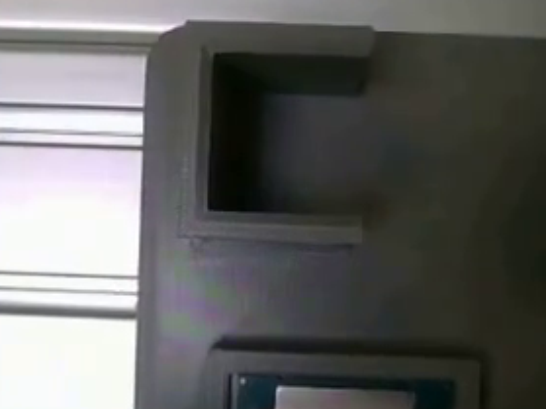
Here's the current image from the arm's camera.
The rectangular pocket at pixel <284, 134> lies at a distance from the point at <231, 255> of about 30 mm.
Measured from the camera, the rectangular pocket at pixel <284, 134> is 175 mm away.
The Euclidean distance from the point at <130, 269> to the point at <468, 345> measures 80 mm.
